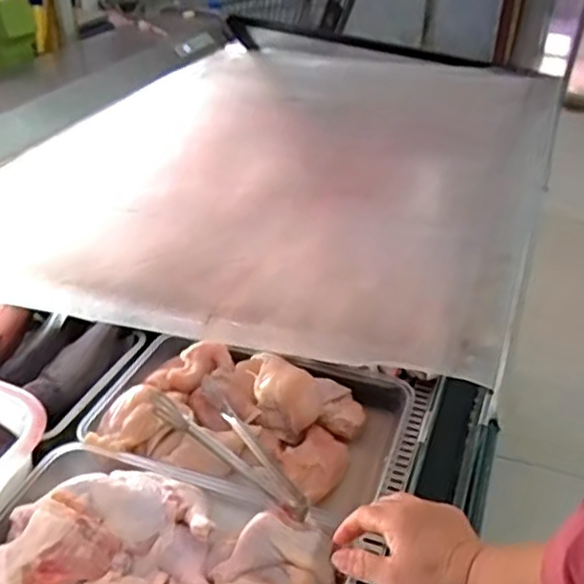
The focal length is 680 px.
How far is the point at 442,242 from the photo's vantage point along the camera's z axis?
1.103 meters

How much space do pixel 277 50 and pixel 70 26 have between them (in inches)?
21.26

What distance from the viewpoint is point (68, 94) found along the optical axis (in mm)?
1347

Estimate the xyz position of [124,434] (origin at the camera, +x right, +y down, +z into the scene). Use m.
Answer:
(-0.225, 0.192, 0.911)

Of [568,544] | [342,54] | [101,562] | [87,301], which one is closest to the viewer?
[568,544]

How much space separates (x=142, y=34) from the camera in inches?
72.44

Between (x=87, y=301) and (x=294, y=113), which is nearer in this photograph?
(x=87, y=301)

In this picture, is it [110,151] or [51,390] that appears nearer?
[51,390]

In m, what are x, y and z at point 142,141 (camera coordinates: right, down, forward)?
(-0.352, -0.350, 1.663)

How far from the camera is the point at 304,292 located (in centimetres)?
97.1

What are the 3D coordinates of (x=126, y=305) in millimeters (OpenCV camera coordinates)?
(-204, 19, 852)

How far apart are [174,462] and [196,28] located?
140.2 cm

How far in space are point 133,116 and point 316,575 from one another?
126.9 cm

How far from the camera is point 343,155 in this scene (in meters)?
1.377

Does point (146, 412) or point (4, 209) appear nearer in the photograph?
point (146, 412)

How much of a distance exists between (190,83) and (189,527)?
1.315m

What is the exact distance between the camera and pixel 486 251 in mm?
1105

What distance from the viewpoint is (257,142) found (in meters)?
1.568

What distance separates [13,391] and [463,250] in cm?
70.1

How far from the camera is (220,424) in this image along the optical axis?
38.48 inches

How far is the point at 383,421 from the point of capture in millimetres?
1026

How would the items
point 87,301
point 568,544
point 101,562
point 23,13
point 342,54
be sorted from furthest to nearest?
1. point 342,54
2. point 23,13
3. point 87,301
4. point 101,562
5. point 568,544

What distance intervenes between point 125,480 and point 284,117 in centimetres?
103.5
